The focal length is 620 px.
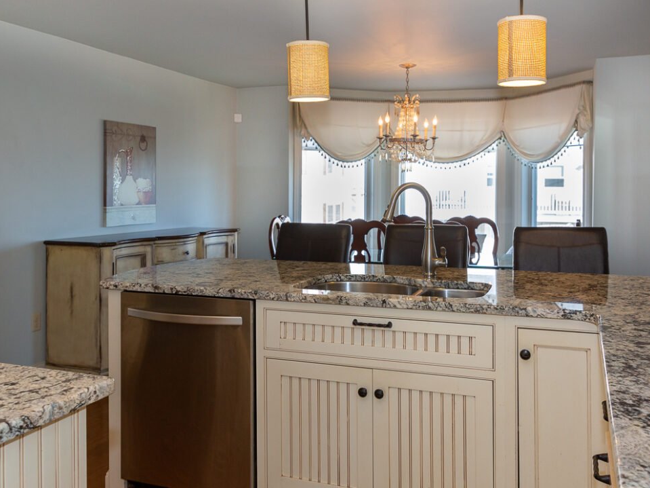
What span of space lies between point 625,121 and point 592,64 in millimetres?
573

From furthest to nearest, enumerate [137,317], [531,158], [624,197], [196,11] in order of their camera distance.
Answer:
1. [531,158]
2. [624,197]
3. [196,11]
4. [137,317]

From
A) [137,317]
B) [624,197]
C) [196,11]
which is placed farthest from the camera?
[624,197]

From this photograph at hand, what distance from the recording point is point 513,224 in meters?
6.26

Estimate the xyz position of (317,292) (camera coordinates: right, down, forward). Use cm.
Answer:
(-3, 17, 216)

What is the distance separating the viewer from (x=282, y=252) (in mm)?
3385

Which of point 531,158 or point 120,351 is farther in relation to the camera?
point 531,158

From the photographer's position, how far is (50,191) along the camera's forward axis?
4.27m

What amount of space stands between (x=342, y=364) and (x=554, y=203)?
4599mm

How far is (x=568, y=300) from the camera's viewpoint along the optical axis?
1.92 metres

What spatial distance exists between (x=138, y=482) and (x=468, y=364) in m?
1.34

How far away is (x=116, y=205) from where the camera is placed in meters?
4.84

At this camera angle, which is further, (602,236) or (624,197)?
(624,197)

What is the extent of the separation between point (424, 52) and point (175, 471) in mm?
3604

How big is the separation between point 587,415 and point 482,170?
16.0 ft

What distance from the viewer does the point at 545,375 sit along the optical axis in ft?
6.04

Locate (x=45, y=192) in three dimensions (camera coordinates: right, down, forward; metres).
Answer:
(-1.87, -0.35, 4.23)

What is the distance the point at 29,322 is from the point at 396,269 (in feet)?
8.76

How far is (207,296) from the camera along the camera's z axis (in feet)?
7.38

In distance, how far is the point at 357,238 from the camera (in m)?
5.21

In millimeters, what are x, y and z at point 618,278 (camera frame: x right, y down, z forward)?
(1162, 137, 2435)

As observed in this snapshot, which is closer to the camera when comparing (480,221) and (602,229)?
(602,229)

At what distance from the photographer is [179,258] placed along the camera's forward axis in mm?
4815
